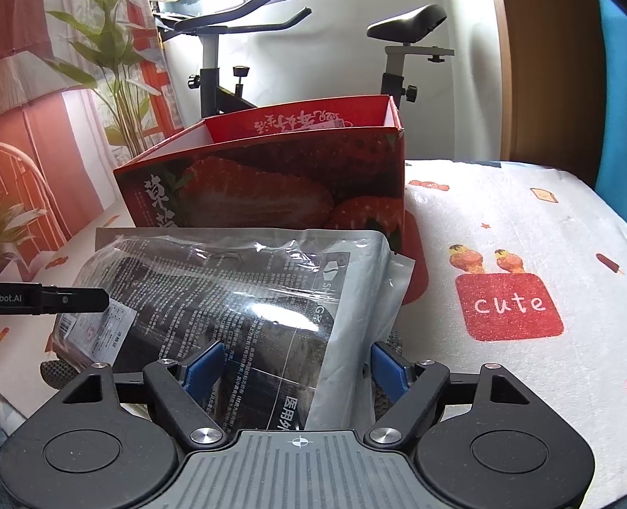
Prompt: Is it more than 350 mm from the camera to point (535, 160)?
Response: Yes

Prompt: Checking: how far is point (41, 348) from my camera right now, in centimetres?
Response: Approximately 24.4 cm

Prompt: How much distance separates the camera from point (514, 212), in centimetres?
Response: Approximately 33.3 cm

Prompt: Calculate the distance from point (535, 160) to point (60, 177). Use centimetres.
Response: Approximately 100.4 cm

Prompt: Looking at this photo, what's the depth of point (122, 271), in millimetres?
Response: Approximately 198 mm

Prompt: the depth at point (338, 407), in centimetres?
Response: Approximately 12.7 cm

